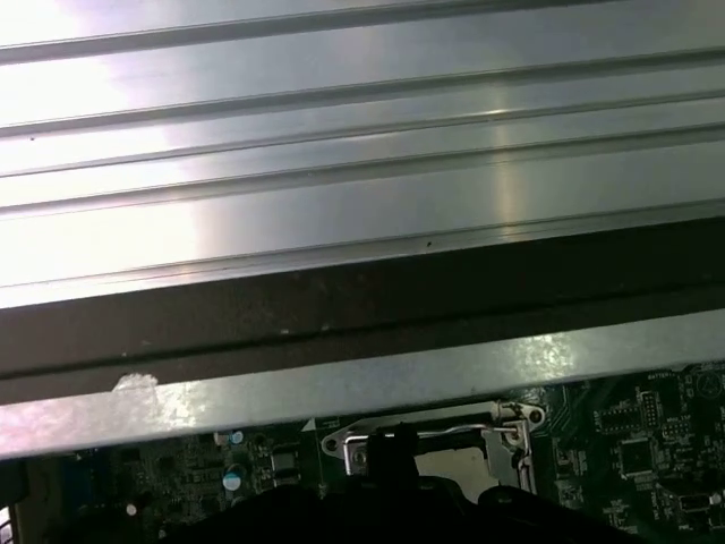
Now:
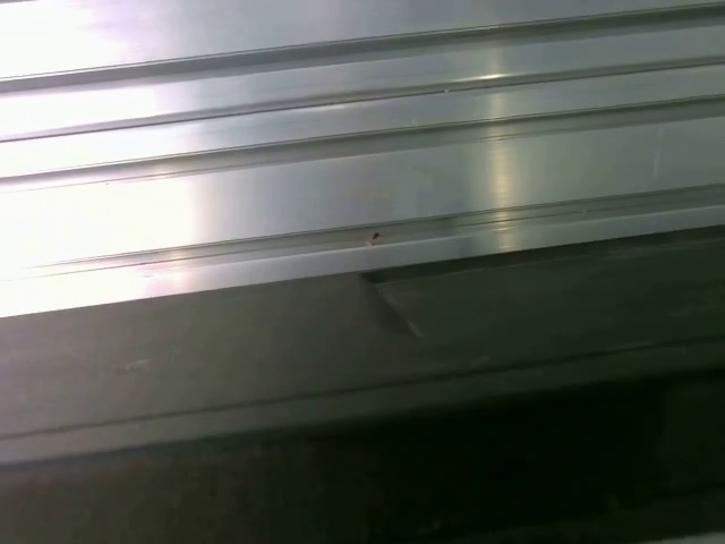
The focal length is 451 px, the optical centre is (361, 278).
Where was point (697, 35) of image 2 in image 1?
[698, 77]
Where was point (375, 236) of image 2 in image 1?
[428, 244]
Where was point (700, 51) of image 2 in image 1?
[702, 89]
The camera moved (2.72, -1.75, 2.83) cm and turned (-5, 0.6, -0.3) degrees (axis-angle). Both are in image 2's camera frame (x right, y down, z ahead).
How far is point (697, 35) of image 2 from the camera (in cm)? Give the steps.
Same point in image 1: (698, 77)
Lens distortion: small
With the camera's turn undone = (698, 77) rotated by (5, -0.6, 0.3) degrees = (706, 32)
Parallax in x = 706 - 697 = 9 px, too small to triangulate
Depth by eye ≈ 20.1 cm
